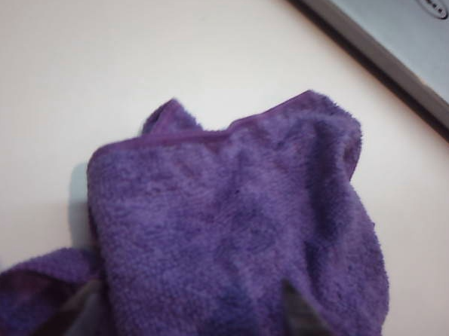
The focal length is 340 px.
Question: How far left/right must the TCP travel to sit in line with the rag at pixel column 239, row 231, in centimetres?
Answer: right 1.6 cm

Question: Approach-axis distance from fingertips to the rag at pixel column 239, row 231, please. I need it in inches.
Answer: 1.8 in

